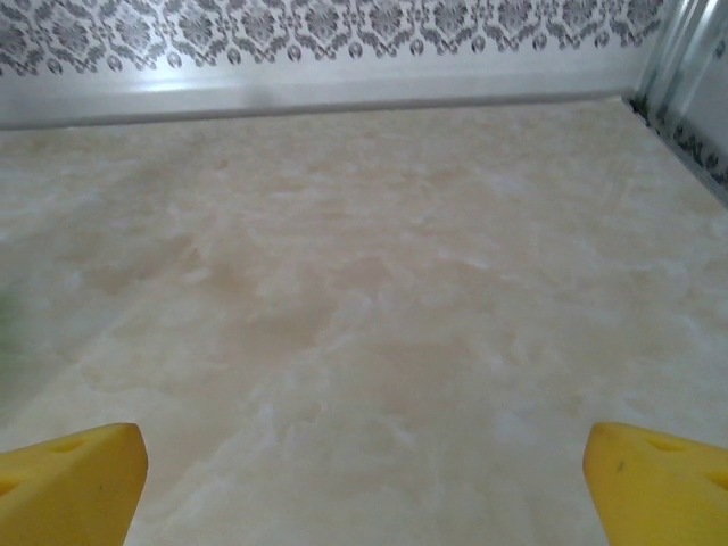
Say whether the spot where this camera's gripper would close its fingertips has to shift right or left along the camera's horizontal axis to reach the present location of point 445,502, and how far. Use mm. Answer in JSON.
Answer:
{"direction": "right", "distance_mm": 33}

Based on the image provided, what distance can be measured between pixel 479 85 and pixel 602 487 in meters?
0.447

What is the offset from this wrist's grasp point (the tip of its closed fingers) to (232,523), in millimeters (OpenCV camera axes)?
(-54, 65, 87)

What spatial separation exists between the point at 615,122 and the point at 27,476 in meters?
0.465

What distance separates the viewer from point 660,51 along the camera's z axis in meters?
0.433

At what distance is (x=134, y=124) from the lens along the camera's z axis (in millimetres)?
435

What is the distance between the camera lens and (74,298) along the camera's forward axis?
273mm

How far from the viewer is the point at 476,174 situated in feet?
1.145

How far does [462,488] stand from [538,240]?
0.172 meters

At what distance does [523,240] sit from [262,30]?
0.317 m

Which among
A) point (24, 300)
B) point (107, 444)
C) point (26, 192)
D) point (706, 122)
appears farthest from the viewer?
point (706, 122)

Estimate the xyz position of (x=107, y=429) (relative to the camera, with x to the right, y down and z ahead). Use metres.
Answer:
(-0.049, 0.029, 0.085)

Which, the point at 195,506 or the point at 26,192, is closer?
the point at 195,506

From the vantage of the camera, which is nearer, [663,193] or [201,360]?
[201,360]

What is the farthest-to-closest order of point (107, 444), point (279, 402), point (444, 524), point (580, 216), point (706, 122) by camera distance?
point (706, 122) > point (580, 216) > point (279, 402) > point (444, 524) > point (107, 444)

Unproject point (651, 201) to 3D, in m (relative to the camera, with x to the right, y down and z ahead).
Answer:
(0.205, -0.054, 0.317)

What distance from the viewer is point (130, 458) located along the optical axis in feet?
0.291

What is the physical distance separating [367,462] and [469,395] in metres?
0.059

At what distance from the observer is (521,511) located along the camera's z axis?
0.589 feet

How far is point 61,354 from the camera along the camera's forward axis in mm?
244

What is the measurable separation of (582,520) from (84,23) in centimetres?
53.6

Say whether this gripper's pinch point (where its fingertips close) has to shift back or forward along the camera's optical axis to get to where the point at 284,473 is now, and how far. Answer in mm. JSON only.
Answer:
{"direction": "forward", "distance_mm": 101}

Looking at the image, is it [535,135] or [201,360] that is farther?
[535,135]

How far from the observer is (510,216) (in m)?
0.311

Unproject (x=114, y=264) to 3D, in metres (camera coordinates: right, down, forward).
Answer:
(-0.165, -0.009, 0.294)

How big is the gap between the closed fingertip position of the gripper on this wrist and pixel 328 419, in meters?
0.123

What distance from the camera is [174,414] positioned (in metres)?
0.216
